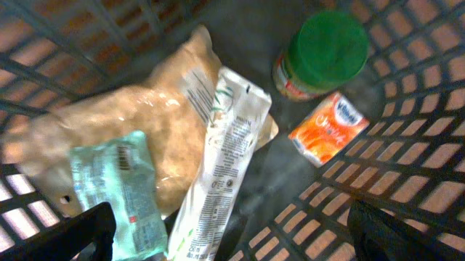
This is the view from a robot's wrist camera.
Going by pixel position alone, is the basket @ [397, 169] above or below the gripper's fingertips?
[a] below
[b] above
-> [b] above
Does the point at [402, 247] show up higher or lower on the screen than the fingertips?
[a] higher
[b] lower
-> [b] lower
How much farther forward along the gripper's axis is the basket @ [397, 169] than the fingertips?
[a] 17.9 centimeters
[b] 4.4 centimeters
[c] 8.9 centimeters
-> [c] 8.9 centimeters
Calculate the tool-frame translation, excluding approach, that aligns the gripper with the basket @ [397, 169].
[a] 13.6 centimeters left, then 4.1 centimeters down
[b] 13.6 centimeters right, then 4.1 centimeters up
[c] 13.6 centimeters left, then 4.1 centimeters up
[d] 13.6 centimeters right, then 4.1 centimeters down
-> [d] 13.6 centimeters right, then 4.1 centimeters down
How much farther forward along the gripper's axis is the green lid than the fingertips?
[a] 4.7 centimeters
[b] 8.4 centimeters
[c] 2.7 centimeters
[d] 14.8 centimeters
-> [d] 14.8 centimeters
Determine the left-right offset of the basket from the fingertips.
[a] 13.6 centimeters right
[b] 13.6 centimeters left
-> [a] 13.6 centimeters right
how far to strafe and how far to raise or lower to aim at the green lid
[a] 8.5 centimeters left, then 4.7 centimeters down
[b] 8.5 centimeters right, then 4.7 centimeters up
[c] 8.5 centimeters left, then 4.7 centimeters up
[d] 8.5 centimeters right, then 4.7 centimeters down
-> [b] 8.5 centimeters right, then 4.7 centimeters up
